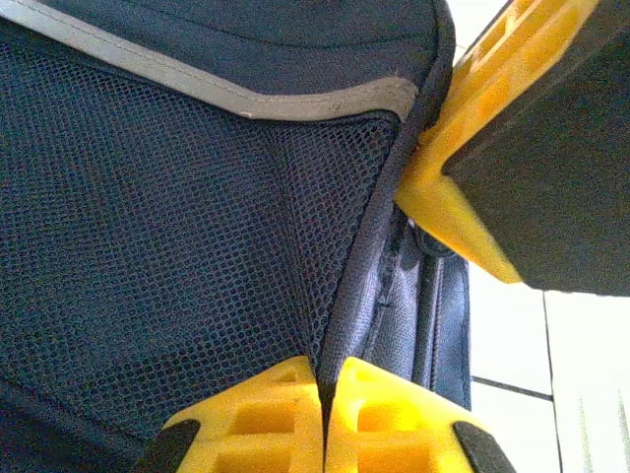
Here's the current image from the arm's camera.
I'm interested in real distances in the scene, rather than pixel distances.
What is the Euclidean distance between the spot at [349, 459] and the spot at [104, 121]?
About 0.127 m.
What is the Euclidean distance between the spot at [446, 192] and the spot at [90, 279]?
About 0.101 m.
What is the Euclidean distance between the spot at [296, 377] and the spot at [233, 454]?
About 0.024 m.
